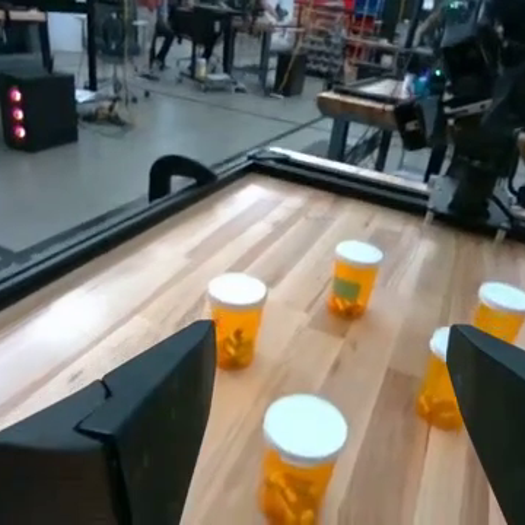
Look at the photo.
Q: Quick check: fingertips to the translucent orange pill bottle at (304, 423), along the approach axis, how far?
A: 11.1 cm
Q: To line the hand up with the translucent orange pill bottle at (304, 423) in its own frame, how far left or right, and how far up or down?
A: 0.7 cm to the left and 10.9 cm down
